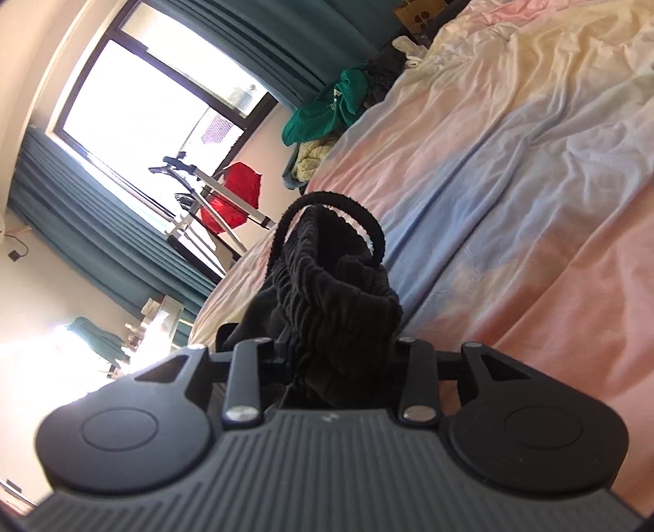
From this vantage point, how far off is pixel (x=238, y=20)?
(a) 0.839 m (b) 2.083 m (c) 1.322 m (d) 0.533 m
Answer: (c)
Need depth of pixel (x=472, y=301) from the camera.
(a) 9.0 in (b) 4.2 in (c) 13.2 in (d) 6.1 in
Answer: (a)
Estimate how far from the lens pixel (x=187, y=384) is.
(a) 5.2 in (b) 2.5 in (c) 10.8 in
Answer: (b)
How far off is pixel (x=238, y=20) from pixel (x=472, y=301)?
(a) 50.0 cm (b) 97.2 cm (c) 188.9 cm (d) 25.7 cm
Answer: (c)
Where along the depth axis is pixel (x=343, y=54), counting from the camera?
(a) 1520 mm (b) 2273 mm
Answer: (a)
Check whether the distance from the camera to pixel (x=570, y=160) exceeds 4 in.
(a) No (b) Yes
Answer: (b)
